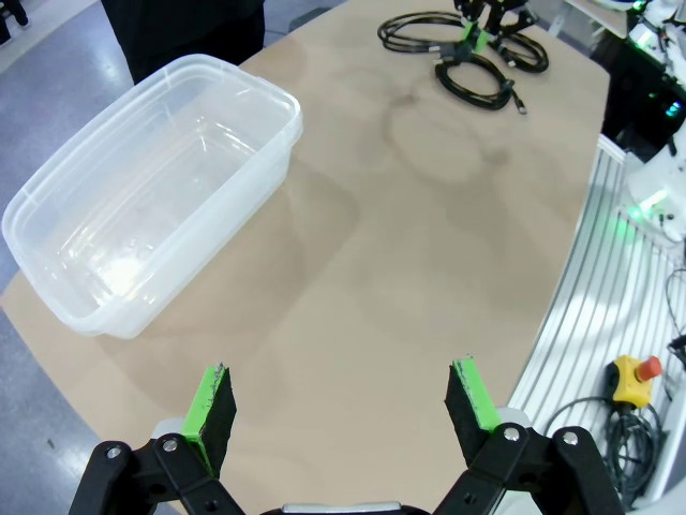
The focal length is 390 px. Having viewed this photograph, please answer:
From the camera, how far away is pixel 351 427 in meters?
0.375

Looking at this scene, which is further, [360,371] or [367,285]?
[367,285]

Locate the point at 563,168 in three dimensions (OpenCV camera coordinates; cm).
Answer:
(36.7, -15.8, 56.1)

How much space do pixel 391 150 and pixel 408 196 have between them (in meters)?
0.079

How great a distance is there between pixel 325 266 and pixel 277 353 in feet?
0.375

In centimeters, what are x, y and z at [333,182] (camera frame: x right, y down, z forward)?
(-1.1, -10.5, 49.7)

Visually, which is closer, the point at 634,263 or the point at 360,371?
the point at 360,371

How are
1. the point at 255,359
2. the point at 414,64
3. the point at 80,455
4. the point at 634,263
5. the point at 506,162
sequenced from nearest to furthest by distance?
the point at 255,359 < the point at 506,162 < the point at 414,64 < the point at 634,263 < the point at 80,455

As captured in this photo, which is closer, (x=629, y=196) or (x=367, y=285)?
(x=367, y=285)

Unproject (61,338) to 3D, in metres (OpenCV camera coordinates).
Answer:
(-0.335, 0.089, 0.373)

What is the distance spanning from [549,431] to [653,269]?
1.580 feet

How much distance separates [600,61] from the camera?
1.448m

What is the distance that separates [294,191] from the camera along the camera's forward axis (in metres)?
0.486

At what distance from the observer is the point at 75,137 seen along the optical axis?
1.167 feet

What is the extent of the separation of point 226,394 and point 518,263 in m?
0.445

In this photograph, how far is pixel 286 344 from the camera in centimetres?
40.6

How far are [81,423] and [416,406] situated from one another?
4.349ft

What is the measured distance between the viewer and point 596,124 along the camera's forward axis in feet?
2.074

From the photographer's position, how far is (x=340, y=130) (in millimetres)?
537

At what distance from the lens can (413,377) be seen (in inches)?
15.88

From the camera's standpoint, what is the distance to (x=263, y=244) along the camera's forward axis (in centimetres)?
45.2

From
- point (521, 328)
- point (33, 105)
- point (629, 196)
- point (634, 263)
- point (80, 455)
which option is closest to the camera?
point (521, 328)

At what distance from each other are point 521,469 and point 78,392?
44.6 cm
